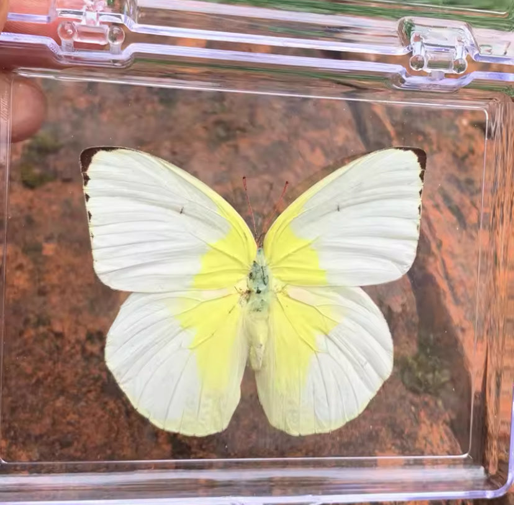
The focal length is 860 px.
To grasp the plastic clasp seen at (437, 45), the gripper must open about 1.5 centimetres.
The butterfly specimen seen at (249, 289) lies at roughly 15.8 centimetres from the camera.
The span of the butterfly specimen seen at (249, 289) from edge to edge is 5.6 centimetres.
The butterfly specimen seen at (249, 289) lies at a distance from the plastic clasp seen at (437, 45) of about 6.1 centimetres.
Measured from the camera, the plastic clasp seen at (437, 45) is 16.9 centimetres away.
